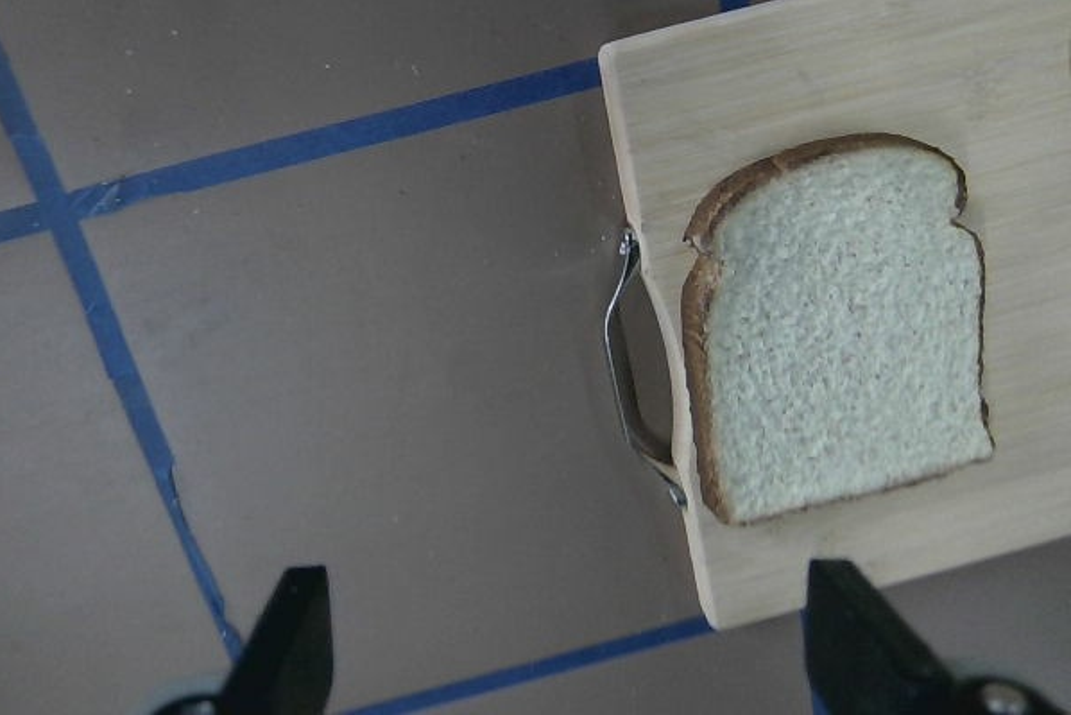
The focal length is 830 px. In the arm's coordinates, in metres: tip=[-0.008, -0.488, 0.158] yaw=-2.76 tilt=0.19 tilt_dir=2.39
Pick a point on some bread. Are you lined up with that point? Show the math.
Bread: at (833, 292)
Where the gripper would land: (499, 327)
Offset right in the image ≈ 0.114 m
Offset up in the image ≈ 0.016 m
Image right, in the arm's axes = (cos(yaw), sin(yaw)) = (cos(-2.76), sin(-2.76)) = (-0.928, -0.372)
Image up, in the arm's axes = (-sin(yaw), cos(yaw)) = (0.372, -0.928)
Move = offset right × image right + offset up × image up = 0.114 × (-0.928, -0.372) + 0.016 × (0.372, -0.928) = (-0.100, -0.057) m
Target = tip + move = (-0.008, -0.488) + (-0.100, -0.057) = (-0.108, -0.545) m
Length of the move = √((-0.100)² + (-0.057)²) = 0.115 m
Lined up (within 0.02 m)? 0.115 ≥ 0.02, so no
